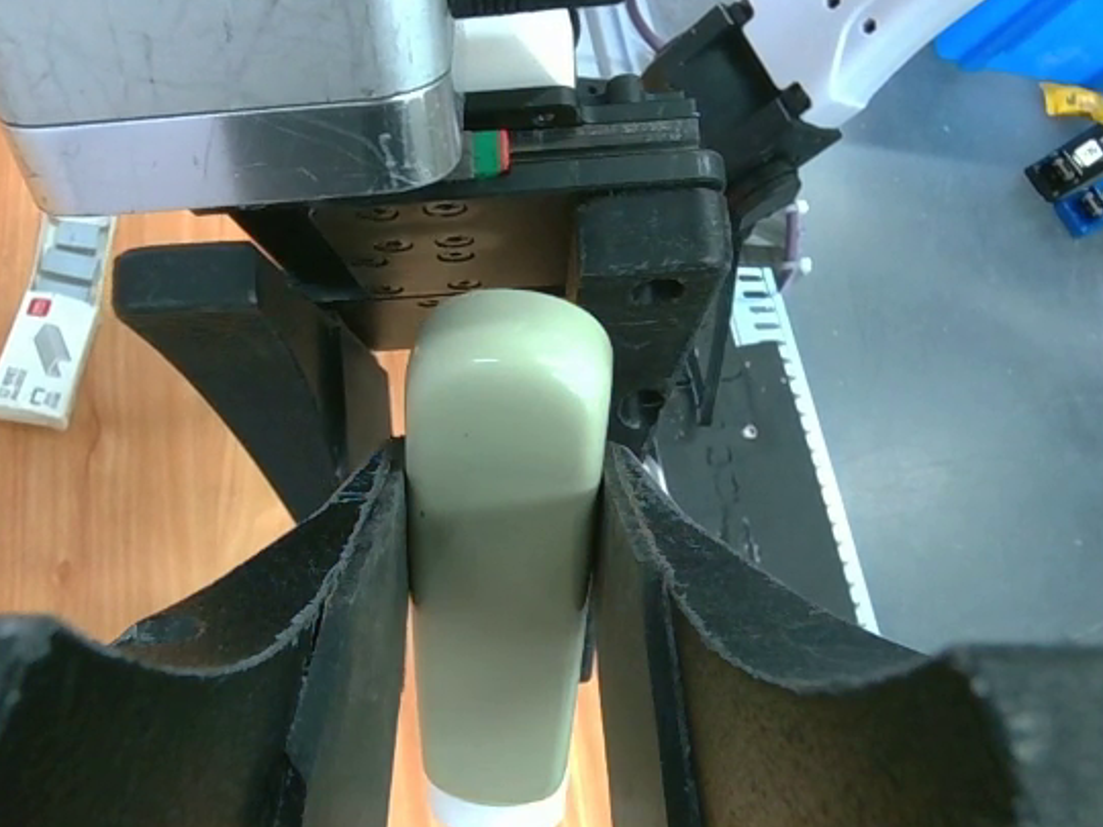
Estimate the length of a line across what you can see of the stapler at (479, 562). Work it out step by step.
Real span ≈ 1.9 cm
Opposite edges: (408, 558), (591, 570)
Span in the image = √((591 - 408)² + (570 - 558)²) = 183 px
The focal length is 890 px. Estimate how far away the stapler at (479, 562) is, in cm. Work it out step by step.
Distance = focal length · real span / span in the image = 890 · 1.9 / 183 = 9.2 cm
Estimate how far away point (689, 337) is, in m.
0.143
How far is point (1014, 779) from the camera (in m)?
0.031
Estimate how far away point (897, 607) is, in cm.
48.0
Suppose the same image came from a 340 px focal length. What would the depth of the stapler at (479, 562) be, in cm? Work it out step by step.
Distance = focal length · real span / span in the image = 340 · 1.9 / 183 = 3.5 cm
